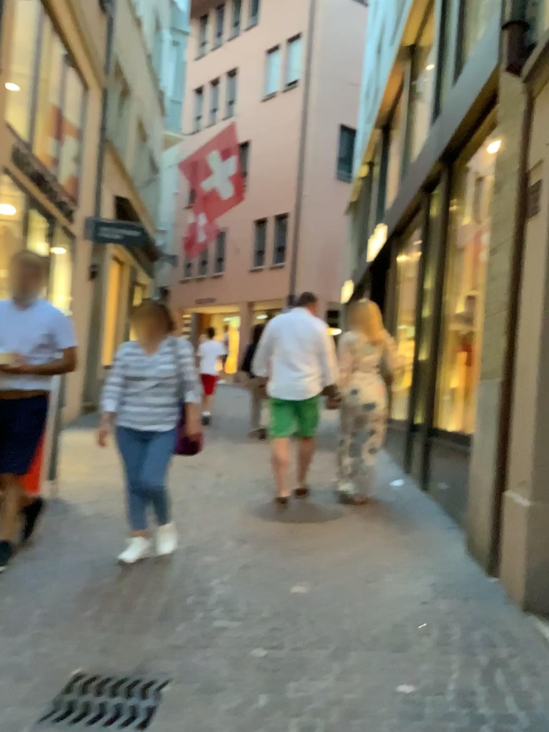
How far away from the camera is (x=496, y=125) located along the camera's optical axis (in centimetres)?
489

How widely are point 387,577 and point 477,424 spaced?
1.17 metres

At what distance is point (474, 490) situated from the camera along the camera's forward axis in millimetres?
4793

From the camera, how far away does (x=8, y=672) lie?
2910 mm

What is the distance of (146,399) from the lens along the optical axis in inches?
179

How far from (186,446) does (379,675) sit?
200cm

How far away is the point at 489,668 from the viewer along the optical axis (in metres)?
3.04

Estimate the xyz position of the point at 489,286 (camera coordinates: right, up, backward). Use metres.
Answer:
(1.30, 0.48, -4.71)

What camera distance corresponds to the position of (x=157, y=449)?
14.9 feet

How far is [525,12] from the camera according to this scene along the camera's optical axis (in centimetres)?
435

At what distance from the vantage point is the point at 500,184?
4.70 m

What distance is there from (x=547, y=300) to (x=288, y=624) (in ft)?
6.86

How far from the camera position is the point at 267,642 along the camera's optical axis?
3.29 m

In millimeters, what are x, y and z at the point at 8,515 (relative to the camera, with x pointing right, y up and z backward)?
(-1503, -845, -4415)

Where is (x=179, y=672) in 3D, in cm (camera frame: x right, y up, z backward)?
(-37, -119, -300)

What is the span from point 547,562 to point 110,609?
2.16 m
